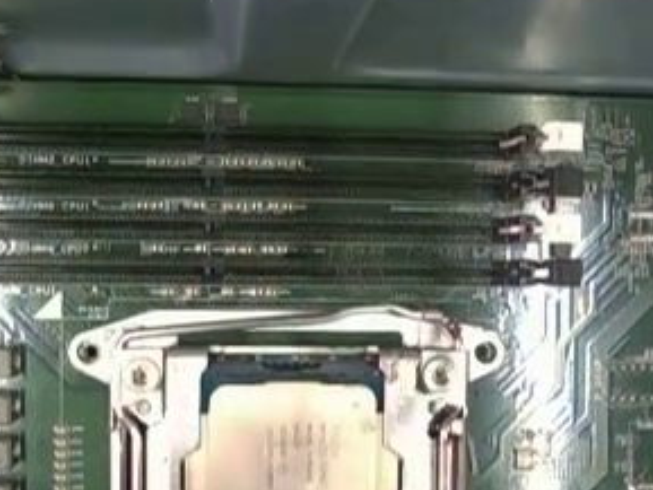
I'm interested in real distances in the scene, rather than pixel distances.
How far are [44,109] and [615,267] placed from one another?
0.144 metres

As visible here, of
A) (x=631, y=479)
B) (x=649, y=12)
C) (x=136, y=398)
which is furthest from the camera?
(x=631, y=479)

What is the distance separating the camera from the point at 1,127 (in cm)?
20.4

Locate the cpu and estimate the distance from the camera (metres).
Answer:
[288, 477], 0.204 metres

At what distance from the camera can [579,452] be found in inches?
8.71

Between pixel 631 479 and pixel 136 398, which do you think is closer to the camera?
pixel 136 398

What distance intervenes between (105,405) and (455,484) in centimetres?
8.5

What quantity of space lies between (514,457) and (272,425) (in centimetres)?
6.1

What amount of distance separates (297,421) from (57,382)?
5.7cm

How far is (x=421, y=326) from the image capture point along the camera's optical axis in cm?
21.4

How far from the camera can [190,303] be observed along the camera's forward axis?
0.690ft

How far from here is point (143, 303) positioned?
20.9cm

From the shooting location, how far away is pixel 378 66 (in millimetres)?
207

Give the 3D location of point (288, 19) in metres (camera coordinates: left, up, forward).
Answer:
(0.007, 0.043, 0.172)

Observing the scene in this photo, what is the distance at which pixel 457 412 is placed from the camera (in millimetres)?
212

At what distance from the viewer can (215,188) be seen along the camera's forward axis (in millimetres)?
211

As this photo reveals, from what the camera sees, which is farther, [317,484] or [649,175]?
[649,175]

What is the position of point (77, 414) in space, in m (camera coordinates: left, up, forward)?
(0.059, -0.040, 0.206)
